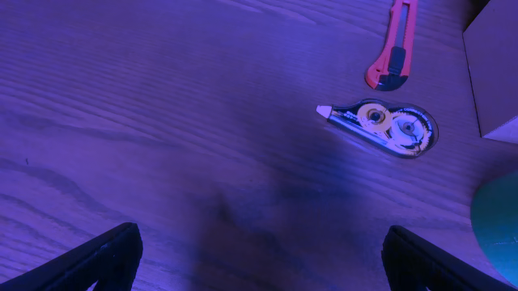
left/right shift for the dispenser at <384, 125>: 11.5 centimetres to the right
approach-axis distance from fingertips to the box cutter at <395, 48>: 23.9 centimetres
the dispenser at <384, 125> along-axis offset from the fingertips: 15.7 centimetres
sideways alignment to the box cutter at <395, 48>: 14.9 centimetres to the right
